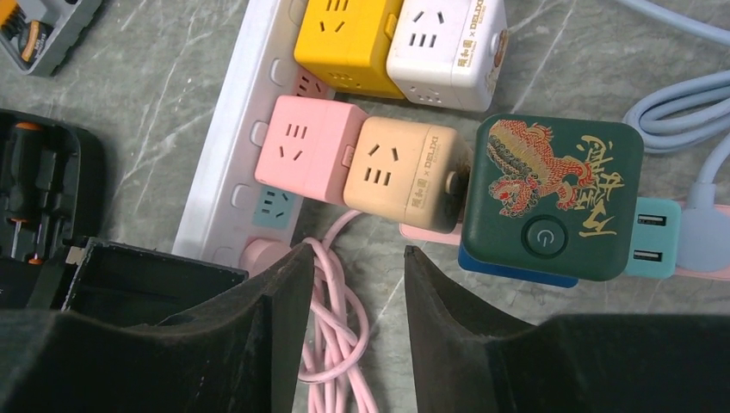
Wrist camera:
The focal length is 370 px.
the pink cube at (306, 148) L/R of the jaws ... Left
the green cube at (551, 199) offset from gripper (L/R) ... 69 mm right
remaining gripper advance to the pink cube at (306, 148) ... 87 mm
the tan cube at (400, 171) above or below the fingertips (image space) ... Above
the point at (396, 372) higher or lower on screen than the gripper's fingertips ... Lower
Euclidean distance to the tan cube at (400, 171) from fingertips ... 70 mm
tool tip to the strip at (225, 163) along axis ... 82 mm
